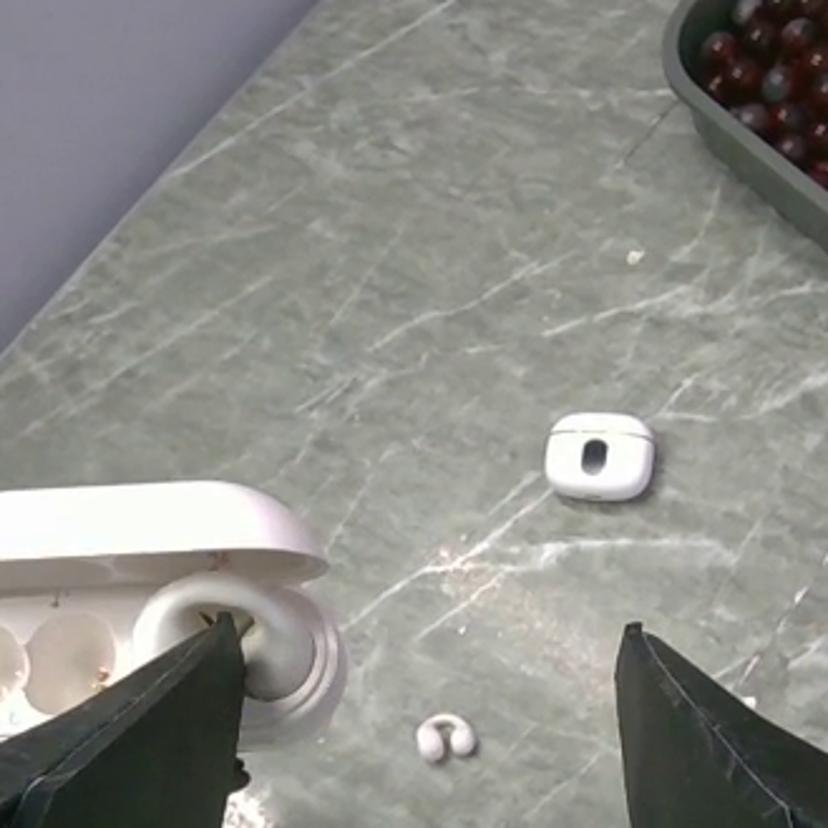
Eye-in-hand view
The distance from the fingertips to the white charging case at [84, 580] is 53 millimetres.
